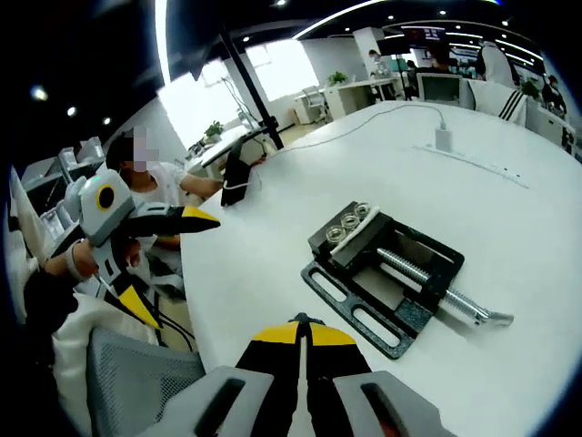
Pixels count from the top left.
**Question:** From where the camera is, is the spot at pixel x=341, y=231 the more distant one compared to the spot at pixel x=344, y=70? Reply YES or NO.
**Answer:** NO

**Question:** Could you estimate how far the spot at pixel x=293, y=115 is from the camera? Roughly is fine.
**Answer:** Approximately 399 centimeters

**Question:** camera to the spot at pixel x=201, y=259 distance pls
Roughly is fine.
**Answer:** Approximately 36 centimeters

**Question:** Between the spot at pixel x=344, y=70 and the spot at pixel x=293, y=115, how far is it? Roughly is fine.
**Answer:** Approximately 185 centimeters

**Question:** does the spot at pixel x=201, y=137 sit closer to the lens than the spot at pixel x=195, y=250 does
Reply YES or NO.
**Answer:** NO

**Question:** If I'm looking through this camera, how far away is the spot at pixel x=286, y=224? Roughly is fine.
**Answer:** Approximately 33 centimeters

